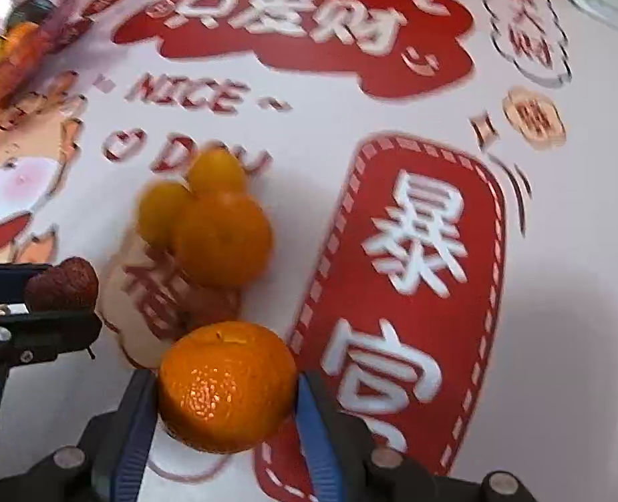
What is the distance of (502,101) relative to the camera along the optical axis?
256 mm

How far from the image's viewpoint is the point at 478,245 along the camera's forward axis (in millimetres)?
206

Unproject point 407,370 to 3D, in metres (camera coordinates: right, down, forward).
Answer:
(0.047, 0.053, 0.179)

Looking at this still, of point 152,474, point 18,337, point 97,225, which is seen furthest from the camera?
point 97,225

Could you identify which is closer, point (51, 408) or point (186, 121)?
point (51, 408)

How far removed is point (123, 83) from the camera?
28.0 centimetres

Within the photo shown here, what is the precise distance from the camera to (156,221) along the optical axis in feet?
0.624

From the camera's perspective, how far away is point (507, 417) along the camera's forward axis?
0.166 meters

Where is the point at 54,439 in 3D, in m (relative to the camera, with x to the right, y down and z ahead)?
(-0.125, 0.097, 0.162)

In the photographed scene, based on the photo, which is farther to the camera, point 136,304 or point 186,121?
point 186,121

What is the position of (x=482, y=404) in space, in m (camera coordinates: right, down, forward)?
(0.084, 0.068, 0.170)

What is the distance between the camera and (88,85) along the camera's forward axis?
0.935ft

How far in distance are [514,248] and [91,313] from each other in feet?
0.686

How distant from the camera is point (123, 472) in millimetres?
71

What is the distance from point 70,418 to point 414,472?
17.3cm

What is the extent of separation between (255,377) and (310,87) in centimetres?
21.4

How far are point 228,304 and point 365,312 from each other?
0.064m

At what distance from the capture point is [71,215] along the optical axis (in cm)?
22.4

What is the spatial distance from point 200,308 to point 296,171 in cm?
10.2

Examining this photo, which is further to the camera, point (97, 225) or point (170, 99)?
point (170, 99)

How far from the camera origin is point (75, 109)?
0.891ft

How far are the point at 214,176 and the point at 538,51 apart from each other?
304 mm

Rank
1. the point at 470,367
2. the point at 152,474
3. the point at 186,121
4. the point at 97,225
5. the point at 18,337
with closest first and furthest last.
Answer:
the point at 18,337
the point at 152,474
the point at 470,367
the point at 97,225
the point at 186,121
